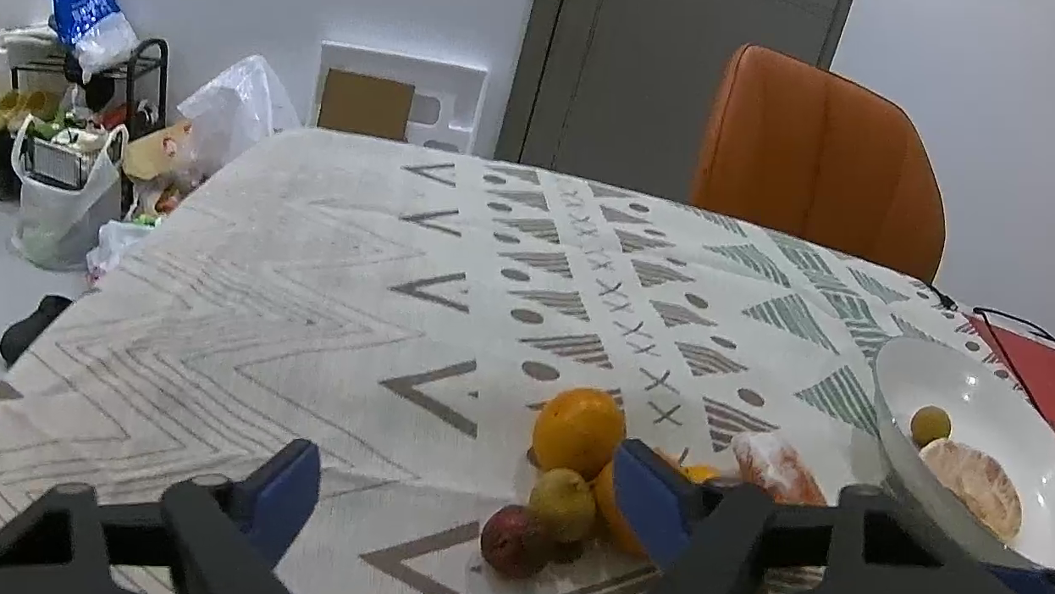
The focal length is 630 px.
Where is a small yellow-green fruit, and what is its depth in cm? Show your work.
Position in the image: (559, 502)
Opposite edges: (539, 524), (589, 485)
Span in pixels = √((589 - 539)² + (524 - 485)²) = 63 px
Physical span ≈ 2.3 cm
Depth = focal length · physical span / span in pixels = 630 · 2.3 / 63 = 23.0 cm
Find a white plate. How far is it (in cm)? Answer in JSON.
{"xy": [991, 417], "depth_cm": 33.1}
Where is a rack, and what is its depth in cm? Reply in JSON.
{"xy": [149, 58], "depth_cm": 153.6}
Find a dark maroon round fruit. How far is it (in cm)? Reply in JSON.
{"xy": [516, 547], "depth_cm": 20.1}
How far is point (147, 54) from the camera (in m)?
1.535
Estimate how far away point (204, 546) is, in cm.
7.5
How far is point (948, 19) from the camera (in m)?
1.030
